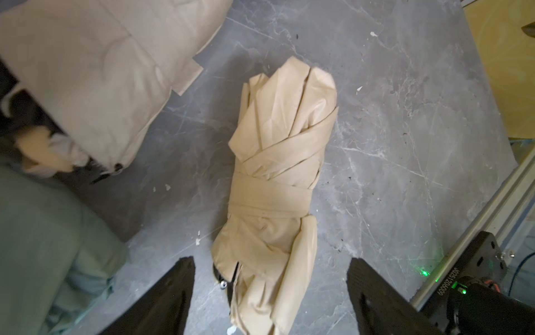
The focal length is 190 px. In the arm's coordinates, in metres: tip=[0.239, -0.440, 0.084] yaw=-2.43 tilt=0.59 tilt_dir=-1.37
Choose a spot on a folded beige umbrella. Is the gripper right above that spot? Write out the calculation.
Folded beige umbrella: at (277, 180)
Where the gripper would land: (256, 248)
Gap right in the picture ≈ 0.014 m
Gap up in the picture ≈ 0.041 m
Picture right, in the arm's axes = (cos(yaw), sin(yaw)) = (cos(-2.43), sin(-2.43)) = (-0.757, -0.653)
Picture up, in the arm's axes = (-sin(yaw), cos(yaw)) = (0.653, -0.757)
Move = gap right × picture right + gap up × picture up = 0.014 × (-0.757, -0.653) + 0.041 × (0.653, -0.757) = (0.016, -0.040) m
Target = tip + move = (0.239, -0.440) + (0.016, -0.040) = (0.255, -0.480) m
Length of the move = √(0.016² + (-0.040)²) = 0.043 m
Lined up (within 0.02 m)? 0.043 ≥ 0.02, so no
